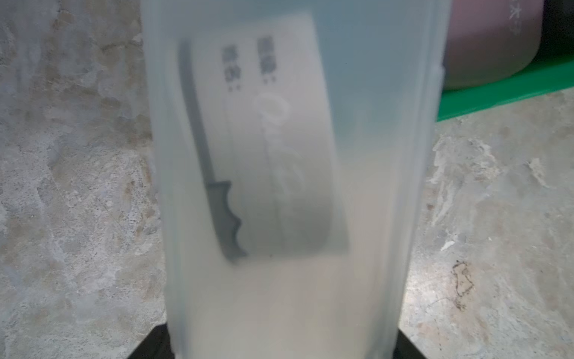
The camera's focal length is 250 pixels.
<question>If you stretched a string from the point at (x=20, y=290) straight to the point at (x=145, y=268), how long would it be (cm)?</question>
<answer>The distance is about 12.0 centimetres.</answer>
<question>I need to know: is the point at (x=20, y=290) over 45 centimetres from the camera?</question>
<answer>No.</answer>
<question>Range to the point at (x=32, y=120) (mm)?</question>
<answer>Looks like 198 millimetres.</answer>
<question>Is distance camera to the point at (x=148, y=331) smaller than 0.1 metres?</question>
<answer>No.</answer>
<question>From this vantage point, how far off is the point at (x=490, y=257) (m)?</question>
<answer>Roughly 0.206 metres from the viewpoint.</answer>
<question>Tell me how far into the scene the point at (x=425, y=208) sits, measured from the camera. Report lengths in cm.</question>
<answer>Estimated at 20.4 centimetres.</answer>
